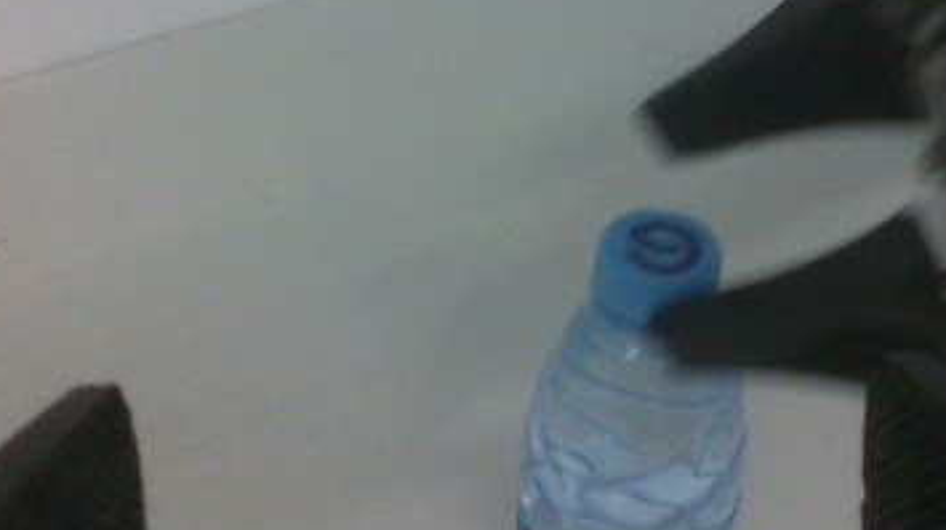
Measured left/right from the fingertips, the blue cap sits 4 cm to the right.
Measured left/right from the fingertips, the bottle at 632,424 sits 4 cm to the right.
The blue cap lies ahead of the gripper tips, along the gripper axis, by 17 cm.
